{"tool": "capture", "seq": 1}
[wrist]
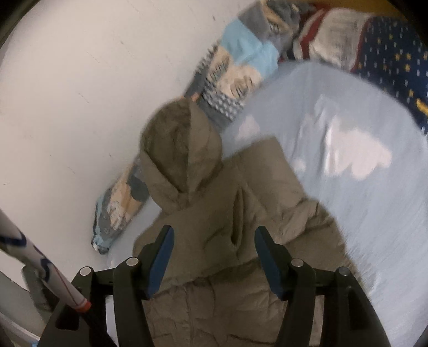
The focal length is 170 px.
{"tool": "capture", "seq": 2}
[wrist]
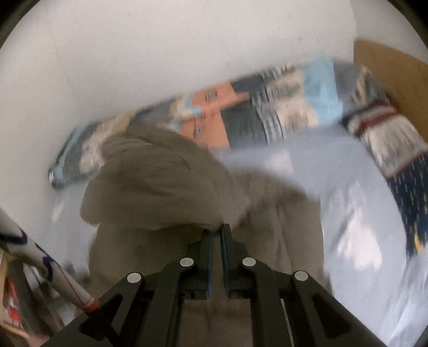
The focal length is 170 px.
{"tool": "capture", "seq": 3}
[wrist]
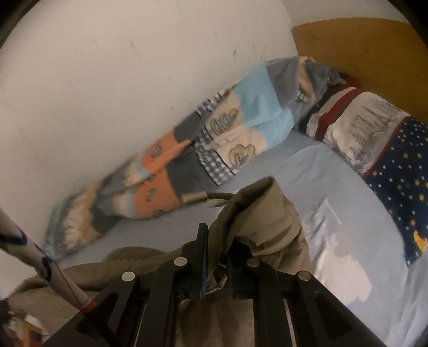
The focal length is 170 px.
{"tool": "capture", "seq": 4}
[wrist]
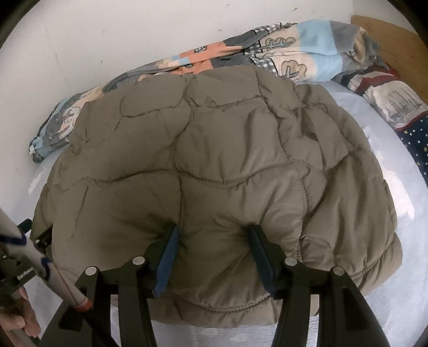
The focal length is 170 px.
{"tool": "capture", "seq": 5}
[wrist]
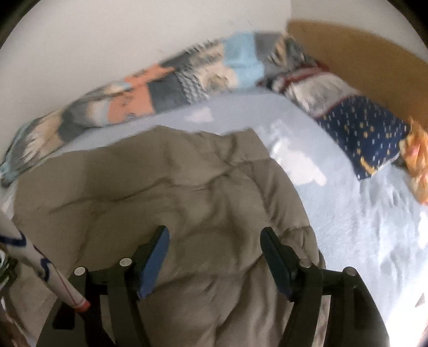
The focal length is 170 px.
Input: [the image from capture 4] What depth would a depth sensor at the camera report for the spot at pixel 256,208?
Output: 4.5 inches
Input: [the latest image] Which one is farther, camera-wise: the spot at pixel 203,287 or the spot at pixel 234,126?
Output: The spot at pixel 234,126
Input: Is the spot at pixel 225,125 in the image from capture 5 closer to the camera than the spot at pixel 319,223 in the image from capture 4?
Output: No
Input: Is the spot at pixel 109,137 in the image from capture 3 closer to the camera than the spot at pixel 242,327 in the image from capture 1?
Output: No
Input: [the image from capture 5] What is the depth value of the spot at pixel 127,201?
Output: 5.5 inches
